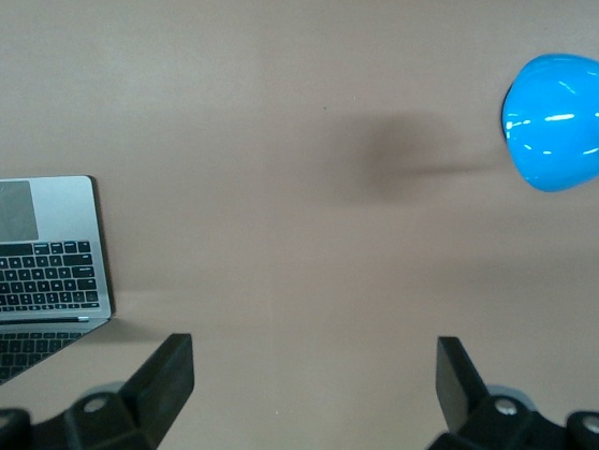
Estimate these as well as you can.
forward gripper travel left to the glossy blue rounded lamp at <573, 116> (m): 0.165
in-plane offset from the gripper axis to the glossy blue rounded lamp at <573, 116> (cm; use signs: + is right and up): (18.8, 10.1)
